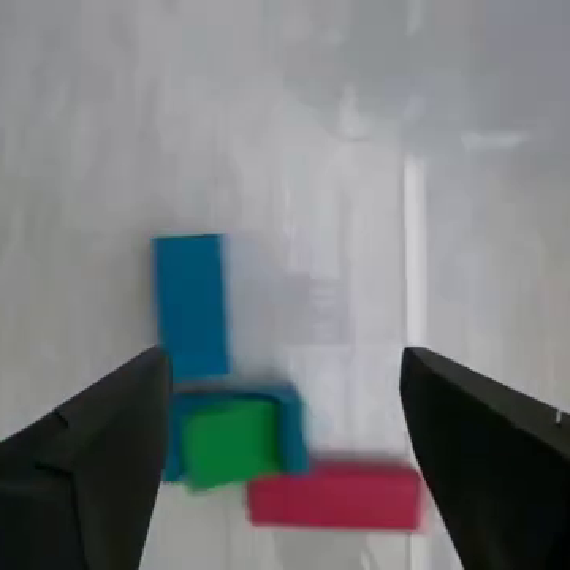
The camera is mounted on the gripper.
To pan the camera from the red block at pixel (x=336, y=494) toward the green block at pixel (x=230, y=440), which way should it not turn, left or right?
Answer:
Right
Which way, left or right in the camera's view, would the long blue block at pixel (x=189, y=306) move if kicked on the side turned toward the red block at pixel (x=336, y=494)?
Answer:
Left
Cutting away the image from the top down, is the green block at pixel (x=230, y=440) gone before the long blue block at pixel (x=189, y=306)?
Answer:
No
In a left-to-right scan of the image, is the long blue block at pixel (x=189, y=306) met before or after the midpoint?
Answer:
Before
